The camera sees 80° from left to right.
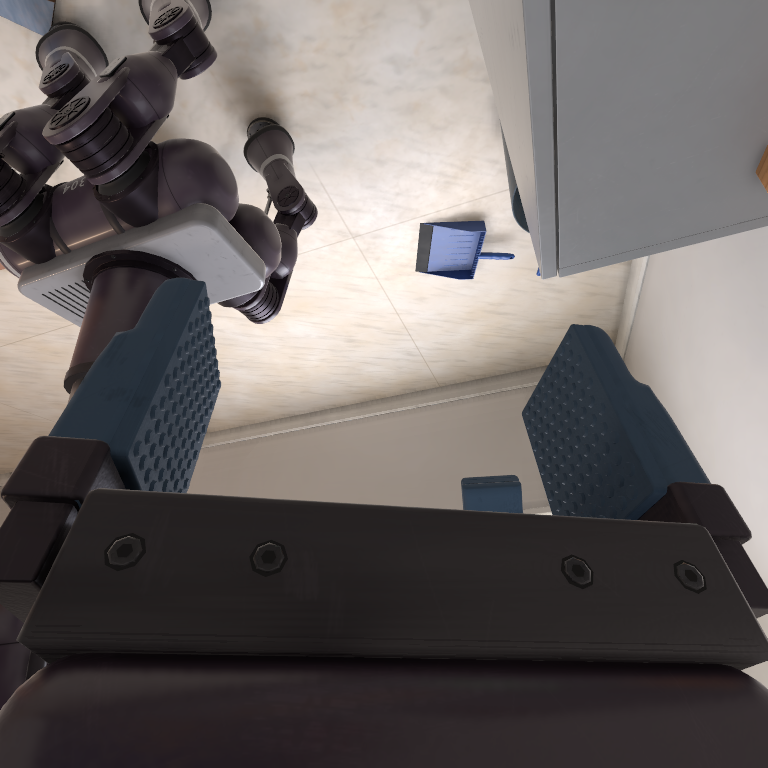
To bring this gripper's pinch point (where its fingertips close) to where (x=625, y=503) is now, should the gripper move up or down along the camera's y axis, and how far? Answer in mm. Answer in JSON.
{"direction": "down", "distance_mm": 33}

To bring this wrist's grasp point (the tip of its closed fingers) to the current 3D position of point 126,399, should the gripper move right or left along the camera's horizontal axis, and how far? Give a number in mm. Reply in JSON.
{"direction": "left", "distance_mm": 47}

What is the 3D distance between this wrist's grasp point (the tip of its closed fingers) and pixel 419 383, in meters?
2.487

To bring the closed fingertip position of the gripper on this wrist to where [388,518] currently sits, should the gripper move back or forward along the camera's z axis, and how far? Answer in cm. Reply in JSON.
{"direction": "back", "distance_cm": 6.5}

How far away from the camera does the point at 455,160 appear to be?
1.319m

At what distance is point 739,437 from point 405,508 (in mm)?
1463

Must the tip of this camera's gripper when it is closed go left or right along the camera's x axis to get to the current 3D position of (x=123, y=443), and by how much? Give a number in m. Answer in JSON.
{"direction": "left", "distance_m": 0.044}

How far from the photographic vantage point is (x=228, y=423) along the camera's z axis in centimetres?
298.4

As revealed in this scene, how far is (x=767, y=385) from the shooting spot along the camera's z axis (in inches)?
39.67

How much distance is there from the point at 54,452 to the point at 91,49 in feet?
4.123

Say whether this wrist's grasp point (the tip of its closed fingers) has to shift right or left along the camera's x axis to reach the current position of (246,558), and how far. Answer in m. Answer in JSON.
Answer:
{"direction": "left", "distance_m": 0.019}

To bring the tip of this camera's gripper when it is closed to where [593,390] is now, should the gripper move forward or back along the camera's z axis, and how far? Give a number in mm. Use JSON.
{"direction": "back", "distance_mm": 21}

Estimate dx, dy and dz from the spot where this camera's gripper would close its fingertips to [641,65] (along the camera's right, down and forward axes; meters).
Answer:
(0.191, -0.229, 0.209)

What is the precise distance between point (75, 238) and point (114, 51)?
0.556 metres

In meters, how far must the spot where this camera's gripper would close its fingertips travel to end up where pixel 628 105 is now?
0.374

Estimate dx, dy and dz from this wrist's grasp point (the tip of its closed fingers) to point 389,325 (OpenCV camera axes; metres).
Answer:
(0.024, -0.256, 1.932)

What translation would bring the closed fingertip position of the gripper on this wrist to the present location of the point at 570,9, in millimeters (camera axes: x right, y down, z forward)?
(124, -242, 174)

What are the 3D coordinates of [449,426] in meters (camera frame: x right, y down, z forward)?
(0.366, 0.238, 2.557)

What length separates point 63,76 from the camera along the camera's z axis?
2.582 feet

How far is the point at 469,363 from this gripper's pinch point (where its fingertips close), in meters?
2.343
